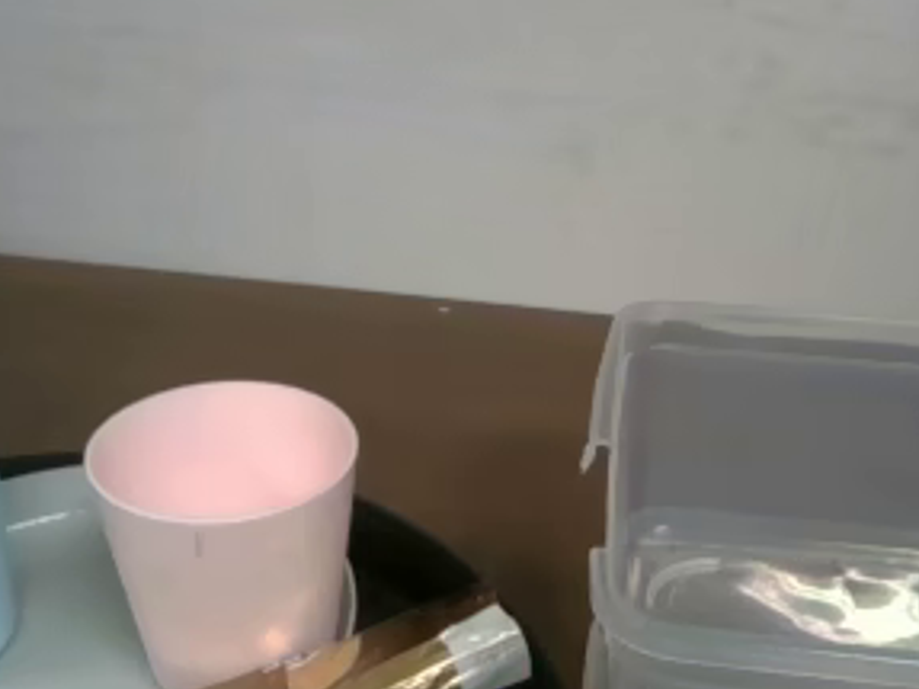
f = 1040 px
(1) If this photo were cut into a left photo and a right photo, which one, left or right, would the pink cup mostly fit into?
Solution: left
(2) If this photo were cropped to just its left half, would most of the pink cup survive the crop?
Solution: yes
